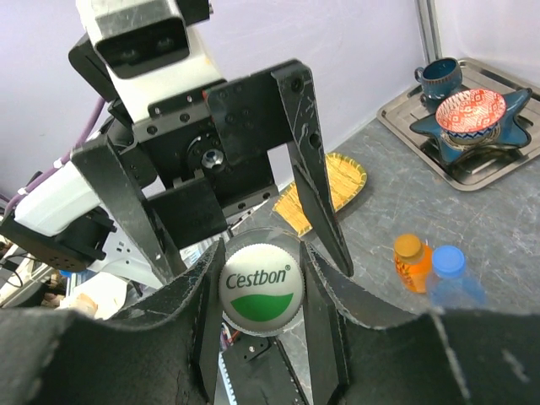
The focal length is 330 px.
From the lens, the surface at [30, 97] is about 60.4 centimetres away.
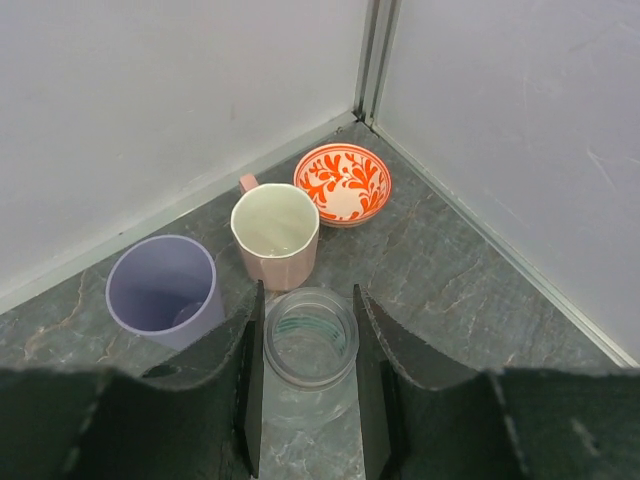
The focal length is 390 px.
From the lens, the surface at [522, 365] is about 41.7 centimetres away.
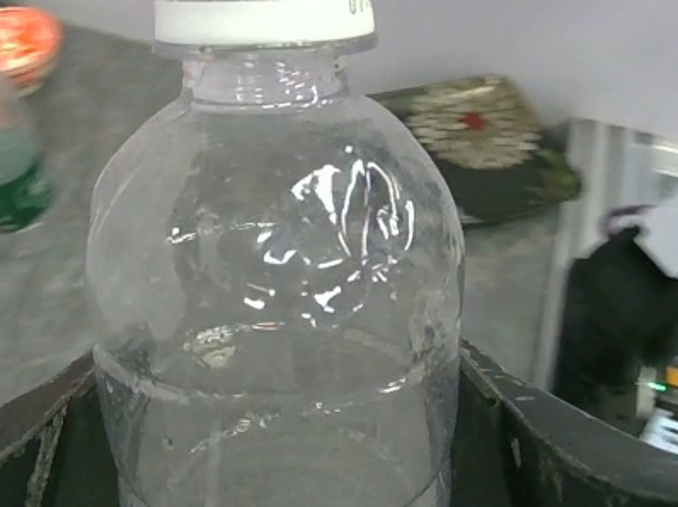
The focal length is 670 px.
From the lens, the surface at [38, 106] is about 70.2 centimetres away.
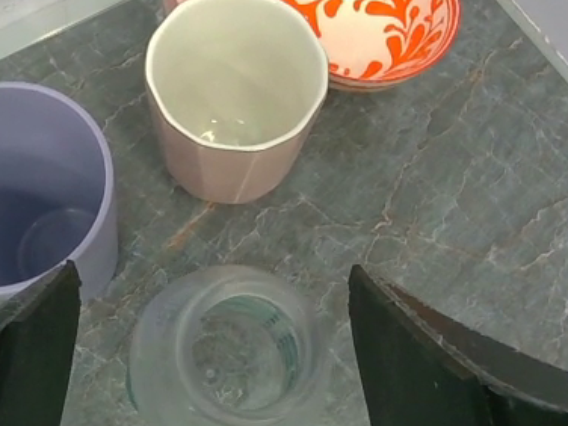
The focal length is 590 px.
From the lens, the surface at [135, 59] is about 38.3 centimetres away.
